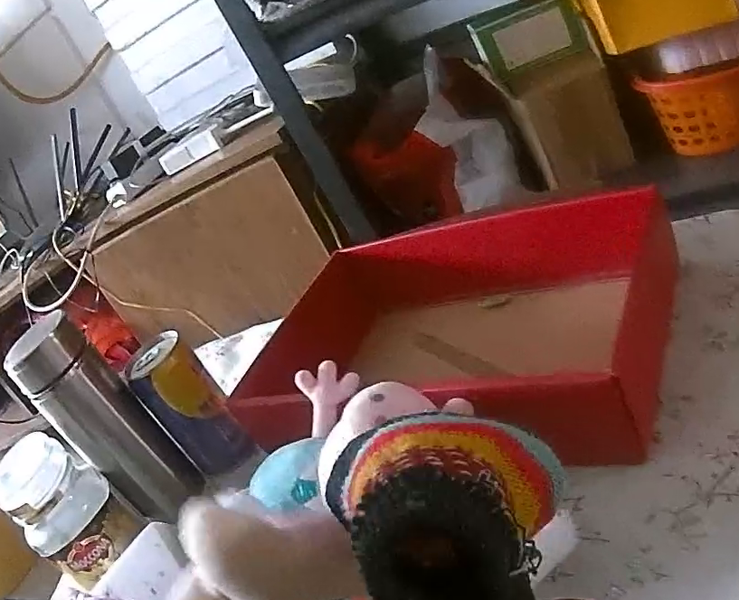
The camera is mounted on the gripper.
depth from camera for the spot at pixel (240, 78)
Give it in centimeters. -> It's about 114.8 cm away.
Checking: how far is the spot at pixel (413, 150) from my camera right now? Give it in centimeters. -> Estimated at 85.8 cm.
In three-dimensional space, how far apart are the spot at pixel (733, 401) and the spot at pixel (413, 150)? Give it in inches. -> Best guess: 23.6 in.
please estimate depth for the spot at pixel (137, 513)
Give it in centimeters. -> 47.8 cm from the camera.
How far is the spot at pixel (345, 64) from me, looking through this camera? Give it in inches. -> About 38.6 in.
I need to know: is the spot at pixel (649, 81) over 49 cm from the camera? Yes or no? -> yes
